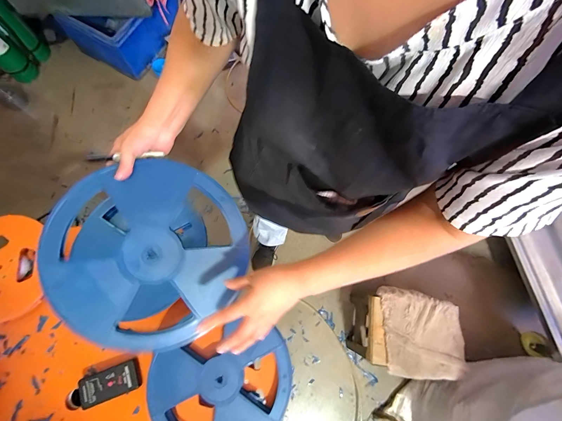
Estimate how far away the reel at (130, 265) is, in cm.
46.6
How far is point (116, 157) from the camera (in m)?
0.46
